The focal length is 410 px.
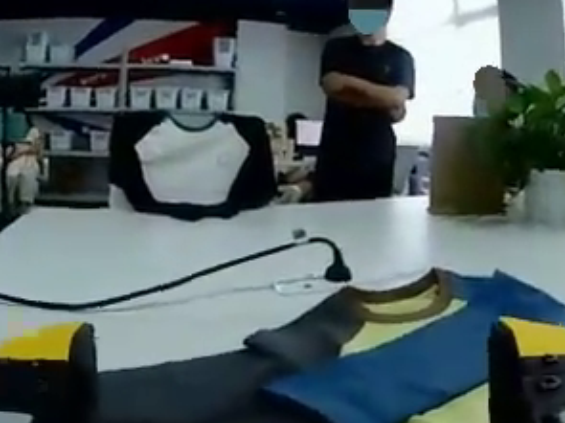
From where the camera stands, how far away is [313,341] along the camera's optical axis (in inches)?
13.67

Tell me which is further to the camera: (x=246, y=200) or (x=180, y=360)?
(x=246, y=200)

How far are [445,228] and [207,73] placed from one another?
15.200ft

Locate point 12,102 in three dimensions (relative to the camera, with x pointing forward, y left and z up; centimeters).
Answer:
(288.4, 240.4, 85.7)

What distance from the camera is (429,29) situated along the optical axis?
137.43 inches

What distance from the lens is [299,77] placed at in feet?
17.007

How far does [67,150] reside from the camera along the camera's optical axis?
451.4cm

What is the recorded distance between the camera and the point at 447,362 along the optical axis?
0.291 m

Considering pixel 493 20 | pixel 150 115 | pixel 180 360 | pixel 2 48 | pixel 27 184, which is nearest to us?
pixel 180 360

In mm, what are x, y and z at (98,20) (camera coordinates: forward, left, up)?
(4558, 2516, 2467)

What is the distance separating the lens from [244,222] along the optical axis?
35.03 inches

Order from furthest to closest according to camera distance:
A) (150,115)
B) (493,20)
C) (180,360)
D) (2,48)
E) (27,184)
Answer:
1. (2,48)
2. (27,184)
3. (493,20)
4. (150,115)
5. (180,360)

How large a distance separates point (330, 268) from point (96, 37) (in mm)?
5320

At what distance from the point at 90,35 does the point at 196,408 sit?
5.536m

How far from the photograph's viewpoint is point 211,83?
4.909 m

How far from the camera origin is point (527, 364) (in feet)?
0.260

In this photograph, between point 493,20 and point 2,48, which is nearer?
point 493,20

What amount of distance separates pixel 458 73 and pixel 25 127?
13.168 feet

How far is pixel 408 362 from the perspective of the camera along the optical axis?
0.300 m

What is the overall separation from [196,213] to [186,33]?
472.4 centimetres

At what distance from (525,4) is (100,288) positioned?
3131mm

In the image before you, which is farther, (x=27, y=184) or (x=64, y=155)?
(x=64, y=155)

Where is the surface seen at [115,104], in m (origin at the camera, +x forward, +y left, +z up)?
(4.537, 2.067, 1.257)
